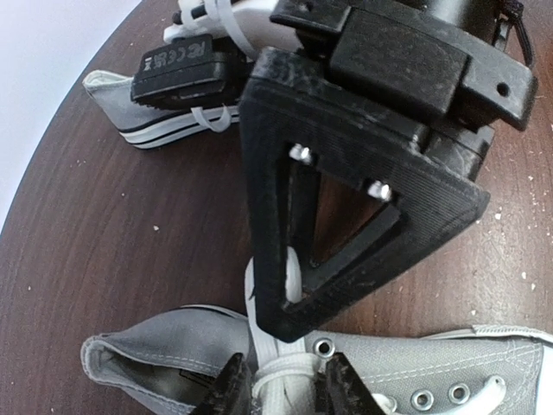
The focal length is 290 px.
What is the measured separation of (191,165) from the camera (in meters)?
0.21

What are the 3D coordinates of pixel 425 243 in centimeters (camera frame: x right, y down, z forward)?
(3.5, 0.7, 6.5)

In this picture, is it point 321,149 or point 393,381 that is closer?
point 321,149

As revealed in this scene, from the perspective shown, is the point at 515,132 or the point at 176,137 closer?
the point at 515,132

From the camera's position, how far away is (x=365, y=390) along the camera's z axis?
6.8 cm

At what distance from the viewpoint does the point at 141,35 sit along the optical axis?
0.33m

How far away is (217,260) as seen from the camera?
0.18 meters

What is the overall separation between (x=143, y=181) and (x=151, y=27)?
0.927 ft

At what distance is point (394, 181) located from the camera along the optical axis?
62mm

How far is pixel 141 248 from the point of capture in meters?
0.20

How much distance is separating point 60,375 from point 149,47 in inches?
14.85

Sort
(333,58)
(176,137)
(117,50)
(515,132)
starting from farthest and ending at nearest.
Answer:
(117,50) → (176,137) → (515,132) → (333,58)

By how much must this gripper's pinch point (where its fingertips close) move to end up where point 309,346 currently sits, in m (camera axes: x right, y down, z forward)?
(0.009, -0.002, 0.014)

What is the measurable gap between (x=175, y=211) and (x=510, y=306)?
22.7cm

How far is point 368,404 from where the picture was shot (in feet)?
0.20

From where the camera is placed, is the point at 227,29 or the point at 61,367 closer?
the point at 227,29

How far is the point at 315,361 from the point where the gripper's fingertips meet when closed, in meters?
0.01

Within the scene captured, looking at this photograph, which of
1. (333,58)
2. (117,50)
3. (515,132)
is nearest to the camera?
(333,58)

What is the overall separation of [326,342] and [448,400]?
5.8 centimetres

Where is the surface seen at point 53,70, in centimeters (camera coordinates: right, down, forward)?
(-35.7, -22.6, 31.4)

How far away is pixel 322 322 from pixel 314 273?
4.0 centimetres

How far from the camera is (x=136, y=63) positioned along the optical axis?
0.30m

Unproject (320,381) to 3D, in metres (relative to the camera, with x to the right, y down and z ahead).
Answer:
(0.013, 0.058, 0.090)

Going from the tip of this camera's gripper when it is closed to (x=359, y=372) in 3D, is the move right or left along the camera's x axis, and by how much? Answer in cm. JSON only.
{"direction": "right", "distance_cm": 2.9}

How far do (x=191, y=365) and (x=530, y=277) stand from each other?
0.19m

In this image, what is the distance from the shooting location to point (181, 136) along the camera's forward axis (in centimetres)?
21.8

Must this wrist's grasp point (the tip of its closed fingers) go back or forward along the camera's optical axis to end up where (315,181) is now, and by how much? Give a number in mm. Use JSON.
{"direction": "forward", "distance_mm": 35}
